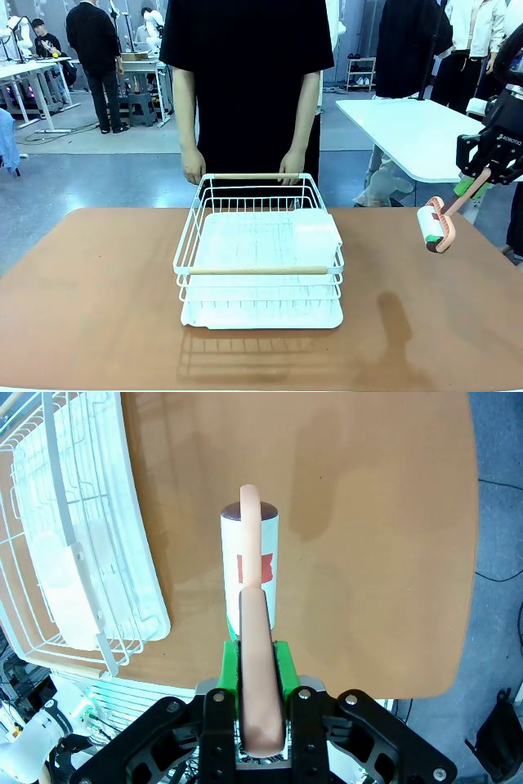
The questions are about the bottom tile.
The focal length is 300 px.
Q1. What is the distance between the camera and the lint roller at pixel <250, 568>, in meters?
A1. I'd estimate 0.195 m.

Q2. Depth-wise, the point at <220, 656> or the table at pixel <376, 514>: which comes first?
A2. Going with the table at pixel <376, 514>.

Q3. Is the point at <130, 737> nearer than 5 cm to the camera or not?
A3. no

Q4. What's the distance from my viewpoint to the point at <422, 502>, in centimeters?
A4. It's about 30.0 cm away.

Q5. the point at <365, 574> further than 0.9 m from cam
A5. no

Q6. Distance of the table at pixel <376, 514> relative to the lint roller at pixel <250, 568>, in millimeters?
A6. Approximately 204 mm.

